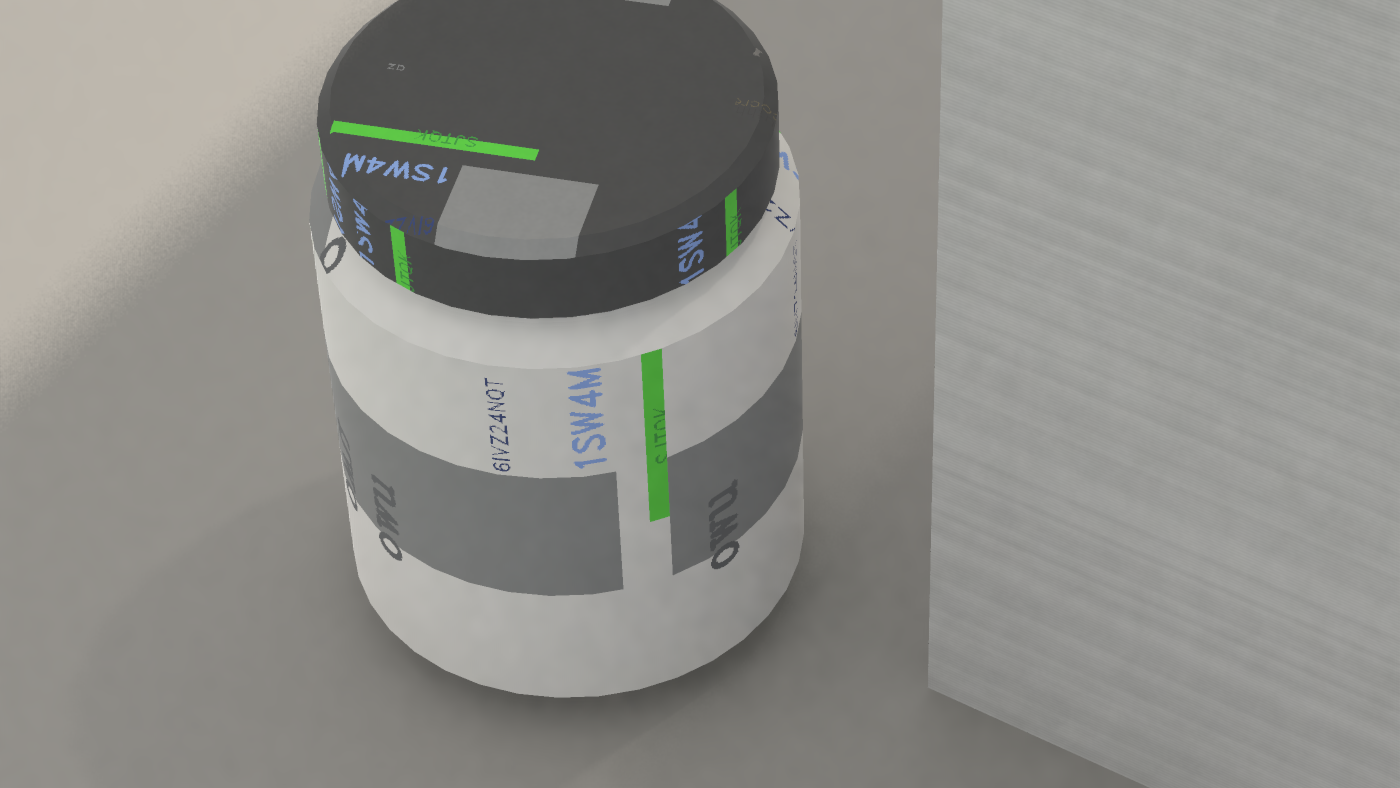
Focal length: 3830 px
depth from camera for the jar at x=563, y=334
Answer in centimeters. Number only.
53.3

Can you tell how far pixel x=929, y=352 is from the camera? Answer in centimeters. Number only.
64.1

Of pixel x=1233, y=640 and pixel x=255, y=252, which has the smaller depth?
pixel x=1233, y=640

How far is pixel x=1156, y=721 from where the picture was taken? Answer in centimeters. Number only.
56.3

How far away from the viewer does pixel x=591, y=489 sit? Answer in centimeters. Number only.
55.0

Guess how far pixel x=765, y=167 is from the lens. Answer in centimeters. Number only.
53.9

